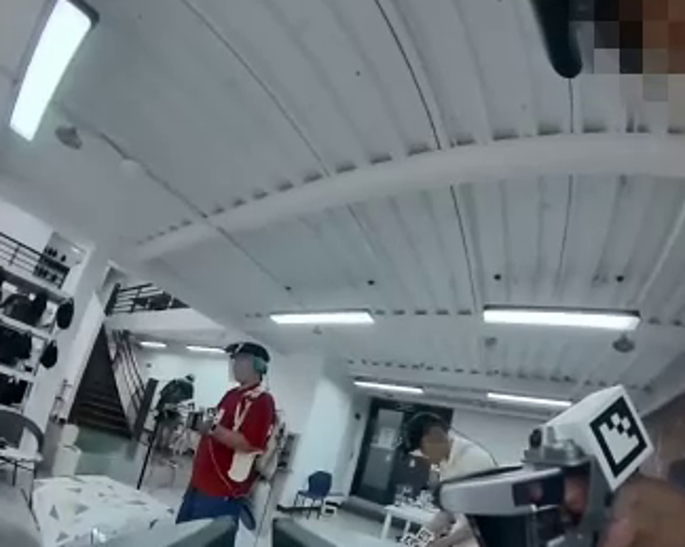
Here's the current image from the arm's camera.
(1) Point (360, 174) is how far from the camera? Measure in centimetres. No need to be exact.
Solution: 214 centimetres
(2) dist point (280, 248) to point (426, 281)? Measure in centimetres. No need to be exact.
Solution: 141 centimetres
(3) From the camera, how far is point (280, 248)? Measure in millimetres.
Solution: 3104 millimetres
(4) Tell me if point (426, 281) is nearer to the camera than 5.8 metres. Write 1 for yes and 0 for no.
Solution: 1
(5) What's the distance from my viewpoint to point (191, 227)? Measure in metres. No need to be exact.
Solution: 2.93 metres
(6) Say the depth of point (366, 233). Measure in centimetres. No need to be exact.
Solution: 274 centimetres
